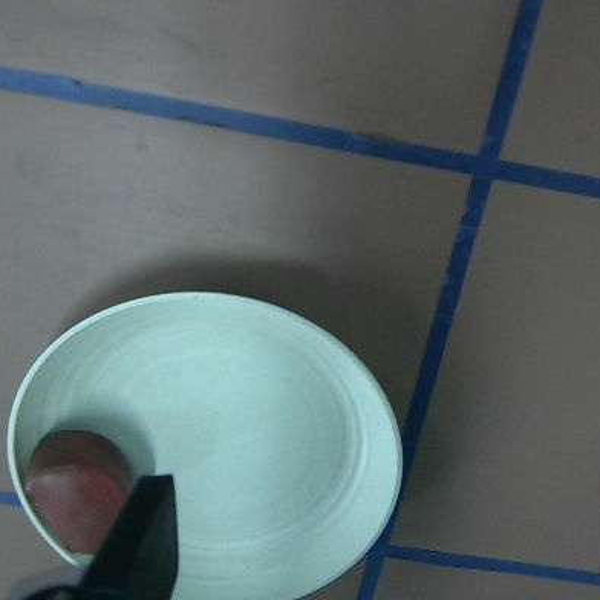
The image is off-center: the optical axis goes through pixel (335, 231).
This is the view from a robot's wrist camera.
[request] Find the dark bun in the camera frame (x right, y down, z forward) and report its coordinates in meters.
[reply] (-0.126, 0.120, 0.346)
